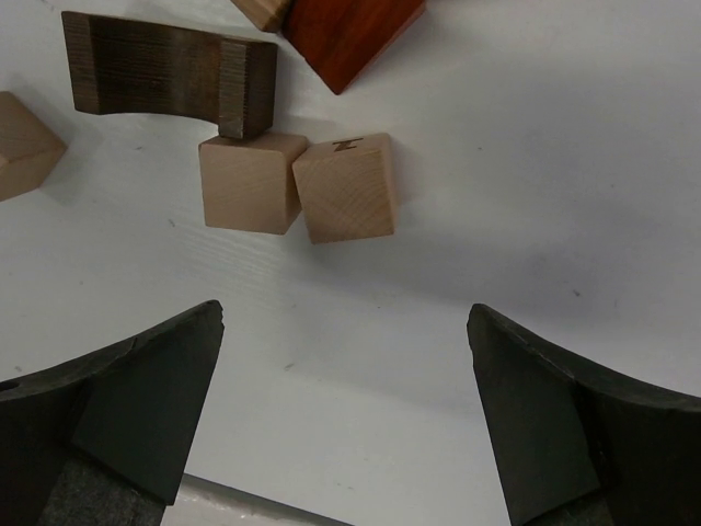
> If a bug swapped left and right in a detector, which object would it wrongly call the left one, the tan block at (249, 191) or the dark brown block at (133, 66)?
the tan block
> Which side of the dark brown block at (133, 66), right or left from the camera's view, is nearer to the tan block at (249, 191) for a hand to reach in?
right
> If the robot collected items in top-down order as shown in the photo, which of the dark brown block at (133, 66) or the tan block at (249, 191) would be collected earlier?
the dark brown block
